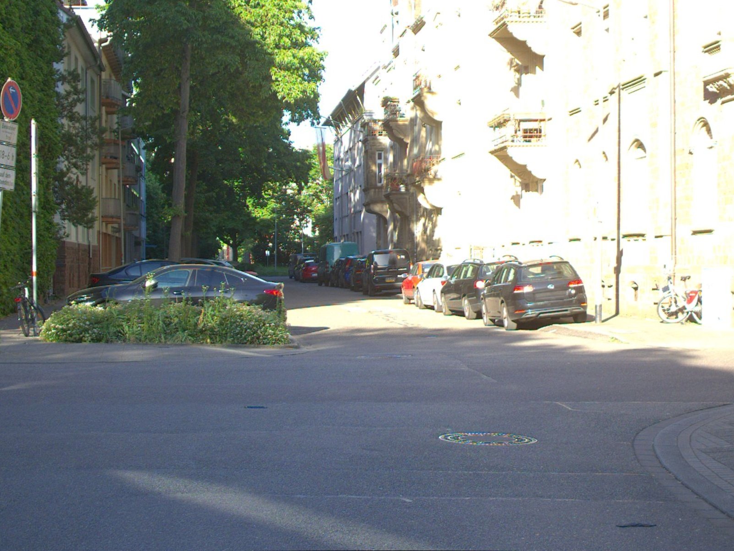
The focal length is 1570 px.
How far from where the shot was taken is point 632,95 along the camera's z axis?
36.5 meters

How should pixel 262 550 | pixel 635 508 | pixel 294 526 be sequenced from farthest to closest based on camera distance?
1. pixel 635 508
2. pixel 294 526
3. pixel 262 550

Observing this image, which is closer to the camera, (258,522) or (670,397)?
(258,522)

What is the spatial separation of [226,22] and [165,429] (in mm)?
34718

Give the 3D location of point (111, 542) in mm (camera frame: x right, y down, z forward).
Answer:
(-1286, 1334, 7915)

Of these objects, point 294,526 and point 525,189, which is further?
point 525,189

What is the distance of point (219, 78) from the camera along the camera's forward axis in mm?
55474

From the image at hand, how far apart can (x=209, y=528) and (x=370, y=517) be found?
974 millimetres

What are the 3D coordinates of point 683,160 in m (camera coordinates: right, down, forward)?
(6.66, -2.41, 32.99)

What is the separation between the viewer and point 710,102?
3158 centimetres

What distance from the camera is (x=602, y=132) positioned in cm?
4069

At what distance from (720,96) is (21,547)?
2497 centimetres

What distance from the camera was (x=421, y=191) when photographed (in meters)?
76.0

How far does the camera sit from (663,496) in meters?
9.83

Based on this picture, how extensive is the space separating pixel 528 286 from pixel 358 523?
80.1ft

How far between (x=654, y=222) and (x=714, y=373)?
17.7 meters

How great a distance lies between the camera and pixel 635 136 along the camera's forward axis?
36.4 metres

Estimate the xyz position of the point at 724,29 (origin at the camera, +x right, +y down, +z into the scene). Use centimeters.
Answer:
(677, -463, 2971)

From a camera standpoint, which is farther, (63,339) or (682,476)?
(63,339)

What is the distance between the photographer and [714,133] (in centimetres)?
3141

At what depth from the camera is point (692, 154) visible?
3282 cm

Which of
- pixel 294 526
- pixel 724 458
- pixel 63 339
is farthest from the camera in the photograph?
pixel 63 339

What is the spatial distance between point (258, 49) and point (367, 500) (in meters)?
42.4
